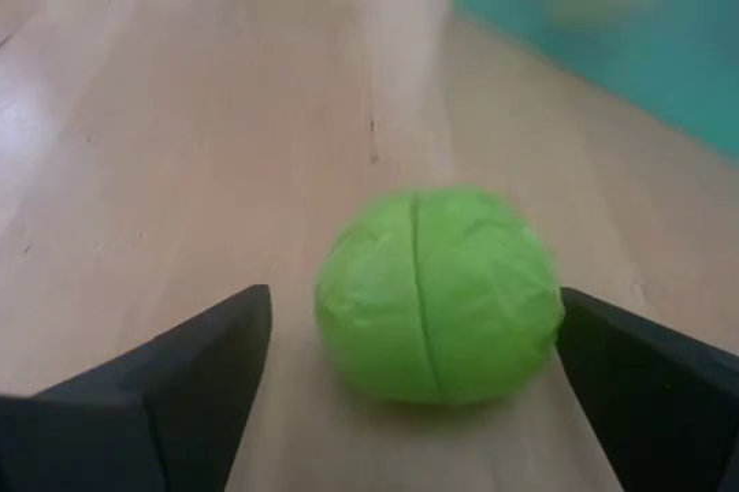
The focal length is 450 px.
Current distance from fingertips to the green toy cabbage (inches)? 0.9 inches
